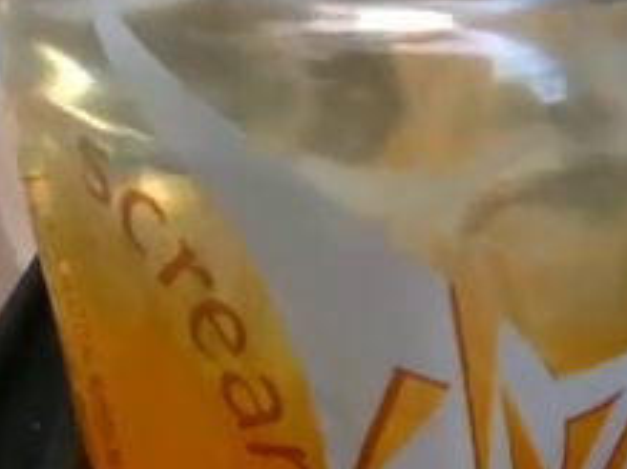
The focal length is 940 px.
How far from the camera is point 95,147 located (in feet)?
0.221

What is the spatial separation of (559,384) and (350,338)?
1.7 centimetres

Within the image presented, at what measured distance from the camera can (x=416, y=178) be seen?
0.210ft

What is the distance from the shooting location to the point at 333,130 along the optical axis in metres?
0.064

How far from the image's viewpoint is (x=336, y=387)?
0.225 ft

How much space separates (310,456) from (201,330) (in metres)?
0.013

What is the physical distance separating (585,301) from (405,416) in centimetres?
1.5

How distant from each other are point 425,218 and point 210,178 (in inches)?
0.58

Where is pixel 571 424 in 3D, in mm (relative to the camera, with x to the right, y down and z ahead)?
(20, 15, 73)

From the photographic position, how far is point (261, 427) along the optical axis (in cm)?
7.1

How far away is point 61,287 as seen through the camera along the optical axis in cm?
7.5

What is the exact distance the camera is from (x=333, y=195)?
0.208ft

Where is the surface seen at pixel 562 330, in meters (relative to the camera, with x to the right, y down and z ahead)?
(0.018, 0.007, 0.069)

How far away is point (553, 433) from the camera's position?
0.239 ft

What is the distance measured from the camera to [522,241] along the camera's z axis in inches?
2.57

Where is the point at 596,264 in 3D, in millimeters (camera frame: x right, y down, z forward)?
(20, 2, 68)
